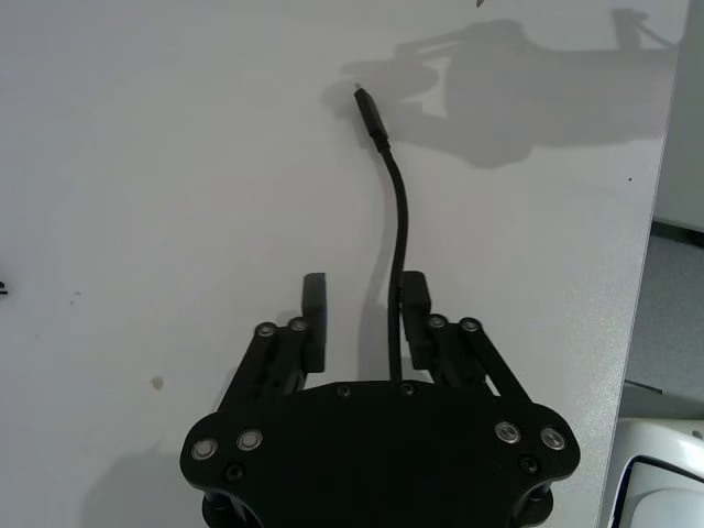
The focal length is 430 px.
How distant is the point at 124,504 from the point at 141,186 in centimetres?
15.3

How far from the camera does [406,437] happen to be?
0.11m

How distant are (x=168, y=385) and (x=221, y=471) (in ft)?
0.33

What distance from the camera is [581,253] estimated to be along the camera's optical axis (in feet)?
0.65

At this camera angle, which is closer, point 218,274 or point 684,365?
point 218,274

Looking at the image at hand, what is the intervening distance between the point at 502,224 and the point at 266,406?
142mm

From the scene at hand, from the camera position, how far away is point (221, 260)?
0.690 feet

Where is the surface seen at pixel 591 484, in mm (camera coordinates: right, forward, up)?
(91, 163, -83)

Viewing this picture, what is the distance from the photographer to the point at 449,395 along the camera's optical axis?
0.12 m

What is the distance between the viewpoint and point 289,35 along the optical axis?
269mm

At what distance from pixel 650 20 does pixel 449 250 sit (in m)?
0.20

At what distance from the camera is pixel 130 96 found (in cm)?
25.9

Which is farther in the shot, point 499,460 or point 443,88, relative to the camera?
point 443,88

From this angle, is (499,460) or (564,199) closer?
(499,460)

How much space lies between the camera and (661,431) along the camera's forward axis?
2.240ft

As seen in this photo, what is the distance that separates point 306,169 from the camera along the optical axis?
0.23 m

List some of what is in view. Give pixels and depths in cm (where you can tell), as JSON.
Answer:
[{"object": "data cable", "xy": [402, 215]}, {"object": "tabletop", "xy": [166, 165], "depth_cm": 23.6}]

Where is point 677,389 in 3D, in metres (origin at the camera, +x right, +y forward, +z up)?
(0.760, 0.998, -0.289)
